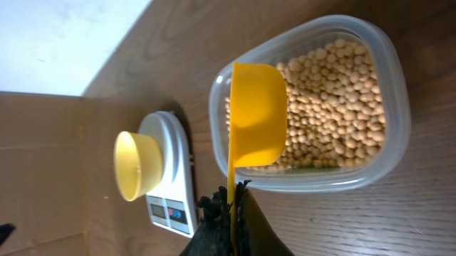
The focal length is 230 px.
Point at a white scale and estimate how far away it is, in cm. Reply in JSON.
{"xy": [169, 198], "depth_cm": 41.0}
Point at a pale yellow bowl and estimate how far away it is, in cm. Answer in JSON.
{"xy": [140, 146], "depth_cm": 36.9}
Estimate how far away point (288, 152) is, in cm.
20.8
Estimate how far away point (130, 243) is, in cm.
61.1
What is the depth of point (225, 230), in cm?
6.8
